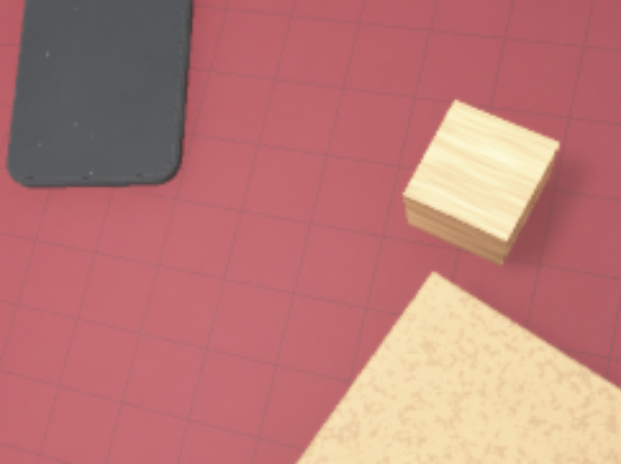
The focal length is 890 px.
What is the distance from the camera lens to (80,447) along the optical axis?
33.4cm

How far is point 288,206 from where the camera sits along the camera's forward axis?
13.64 inches

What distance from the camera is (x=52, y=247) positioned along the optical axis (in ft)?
1.172

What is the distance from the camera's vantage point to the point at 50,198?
14.30 inches

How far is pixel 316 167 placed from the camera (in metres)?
0.349

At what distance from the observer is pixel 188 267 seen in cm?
34.6

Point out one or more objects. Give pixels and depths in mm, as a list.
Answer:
- block [478, 183]: 300 mm
- phone [109, 16]: 372 mm

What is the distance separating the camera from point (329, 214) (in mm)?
343

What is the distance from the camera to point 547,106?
0.341 meters
